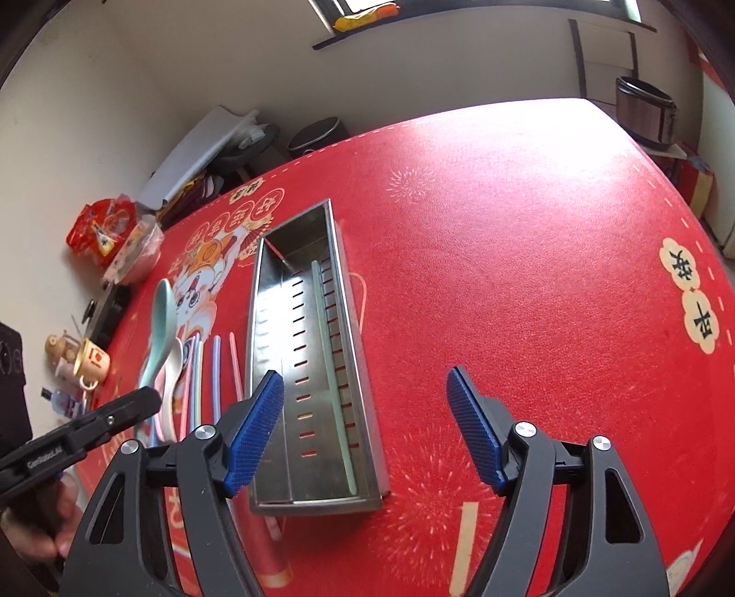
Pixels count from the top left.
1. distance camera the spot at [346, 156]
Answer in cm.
41.8 cm.
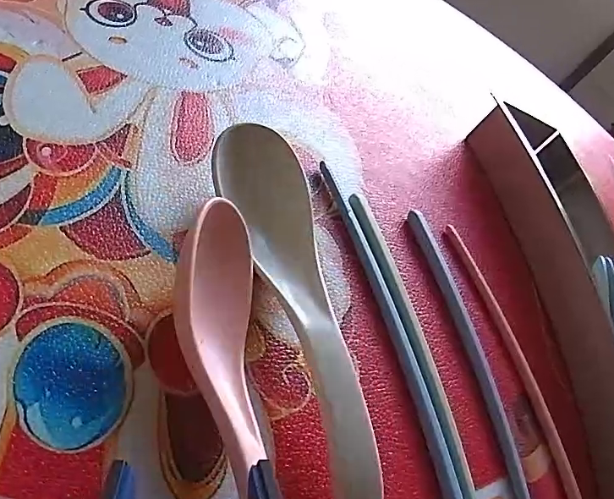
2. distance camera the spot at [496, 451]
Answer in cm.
20.9 cm.
